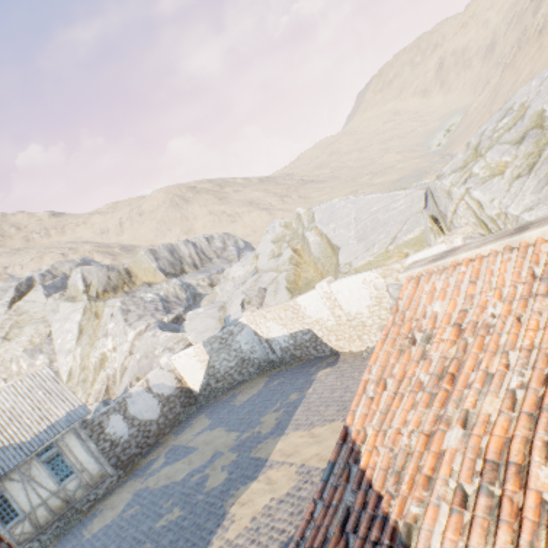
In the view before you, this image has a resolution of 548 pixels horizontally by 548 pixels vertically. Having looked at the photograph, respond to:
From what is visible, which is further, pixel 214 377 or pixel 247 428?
pixel 214 377

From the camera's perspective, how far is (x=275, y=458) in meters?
14.1

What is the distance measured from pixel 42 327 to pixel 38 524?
31235 millimetres

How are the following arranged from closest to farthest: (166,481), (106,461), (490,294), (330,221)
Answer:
(490,294), (166,481), (106,461), (330,221)

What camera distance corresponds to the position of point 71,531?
60.9 ft

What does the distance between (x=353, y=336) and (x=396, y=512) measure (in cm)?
1499

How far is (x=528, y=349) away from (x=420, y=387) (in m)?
1.16

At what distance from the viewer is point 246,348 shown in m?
24.7

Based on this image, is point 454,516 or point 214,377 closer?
point 454,516

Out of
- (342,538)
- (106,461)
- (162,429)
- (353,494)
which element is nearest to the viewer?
(342,538)

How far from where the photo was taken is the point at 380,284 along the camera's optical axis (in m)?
16.5

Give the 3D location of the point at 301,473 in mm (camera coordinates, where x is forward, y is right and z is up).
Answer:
(12412, 780, -5548)

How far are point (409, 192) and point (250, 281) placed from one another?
14239 mm

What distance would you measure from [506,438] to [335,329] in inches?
629

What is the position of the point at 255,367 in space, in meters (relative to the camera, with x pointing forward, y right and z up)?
(24.85, -0.98, -5.12)

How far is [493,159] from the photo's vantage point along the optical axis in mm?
14359

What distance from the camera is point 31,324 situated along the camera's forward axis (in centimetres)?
4818

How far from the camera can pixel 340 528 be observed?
4.27 m

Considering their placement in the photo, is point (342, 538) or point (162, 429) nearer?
point (342, 538)

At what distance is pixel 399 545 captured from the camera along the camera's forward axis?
3.59m

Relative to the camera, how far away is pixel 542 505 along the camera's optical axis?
302cm

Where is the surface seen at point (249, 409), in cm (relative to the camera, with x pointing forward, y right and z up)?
(2003, -105, -600)

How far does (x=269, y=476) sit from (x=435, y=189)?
10.9m
